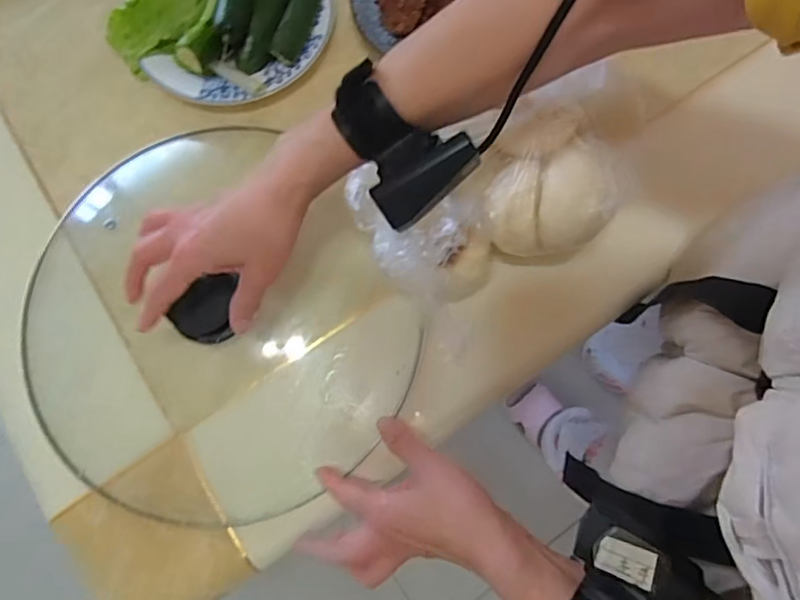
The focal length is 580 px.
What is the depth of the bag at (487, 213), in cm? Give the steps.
Edges: (370, 249), (617, 173)
Actual size ≈ 21.7 cm
Size in pixels = sqrt((617 - 370)^2 + (249 - 173)^2) = 258 px
Distance from the camera = focal length * actual size / size in pixels = 580 * 21.7 / 258 = 48.8 cm
